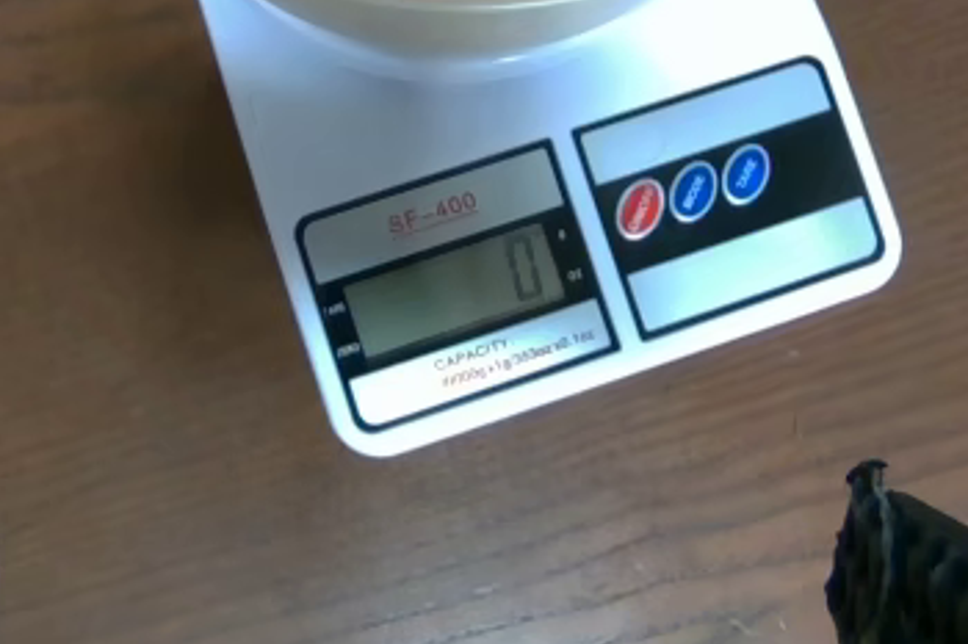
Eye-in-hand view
the display fingertip range = 5 inches
distance from fingertips to the digital scale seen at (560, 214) = 5 inches
